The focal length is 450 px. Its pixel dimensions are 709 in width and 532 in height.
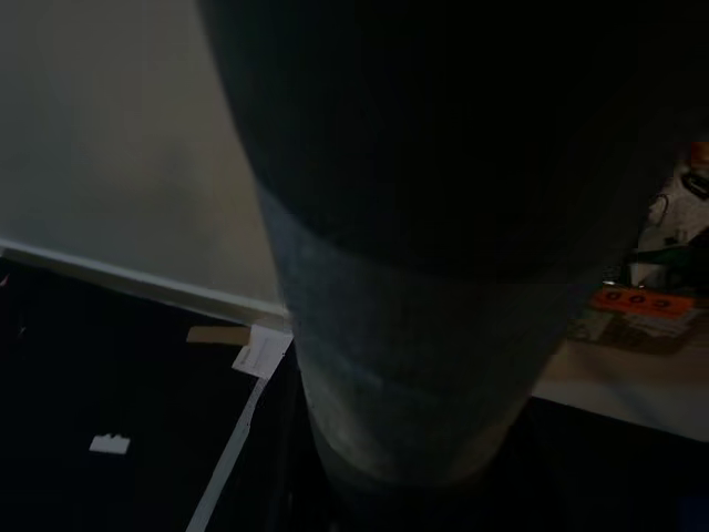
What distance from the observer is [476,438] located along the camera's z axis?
0.201 feet

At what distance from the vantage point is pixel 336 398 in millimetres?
62

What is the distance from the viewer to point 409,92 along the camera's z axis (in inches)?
1.38

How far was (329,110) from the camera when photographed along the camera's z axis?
0.038 meters

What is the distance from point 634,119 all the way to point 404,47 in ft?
0.058

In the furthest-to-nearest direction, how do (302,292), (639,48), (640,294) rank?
(640,294), (302,292), (639,48)

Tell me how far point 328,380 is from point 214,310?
90.5cm

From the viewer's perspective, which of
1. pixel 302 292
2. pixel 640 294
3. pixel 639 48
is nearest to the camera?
pixel 639 48

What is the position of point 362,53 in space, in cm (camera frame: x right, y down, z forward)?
(0.0, -1.6, 3.5)

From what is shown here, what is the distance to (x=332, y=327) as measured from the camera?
5.2 centimetres

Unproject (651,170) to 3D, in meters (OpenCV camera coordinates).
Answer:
(0.024, -0.008, 0.036)

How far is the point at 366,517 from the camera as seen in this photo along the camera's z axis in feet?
0.231

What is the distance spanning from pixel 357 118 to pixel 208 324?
943 millimetres

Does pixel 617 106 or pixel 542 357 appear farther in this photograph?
pixel 542 357

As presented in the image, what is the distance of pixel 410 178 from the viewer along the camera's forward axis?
0.126 feet

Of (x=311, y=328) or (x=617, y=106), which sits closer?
(x=617, y=106)

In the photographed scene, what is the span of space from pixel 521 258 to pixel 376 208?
0.045 feet

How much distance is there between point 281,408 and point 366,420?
1.6 centimetres

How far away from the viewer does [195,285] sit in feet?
2.876

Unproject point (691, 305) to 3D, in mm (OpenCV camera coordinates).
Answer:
(453, 55, 611)

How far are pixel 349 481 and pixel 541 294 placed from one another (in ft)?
0.144

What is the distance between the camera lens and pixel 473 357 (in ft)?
0.162
